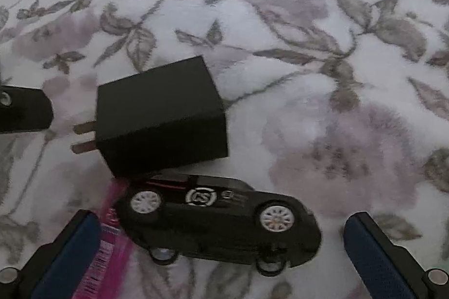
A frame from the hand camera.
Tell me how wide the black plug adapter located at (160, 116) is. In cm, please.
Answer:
4.9 centimeters
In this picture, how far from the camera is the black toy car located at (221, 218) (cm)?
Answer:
9.4 centimeters
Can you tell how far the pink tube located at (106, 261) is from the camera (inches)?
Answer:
4.2 inches
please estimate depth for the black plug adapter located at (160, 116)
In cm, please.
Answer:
10.7 centimeters
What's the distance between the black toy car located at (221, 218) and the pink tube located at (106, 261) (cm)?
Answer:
5.4 centimeters
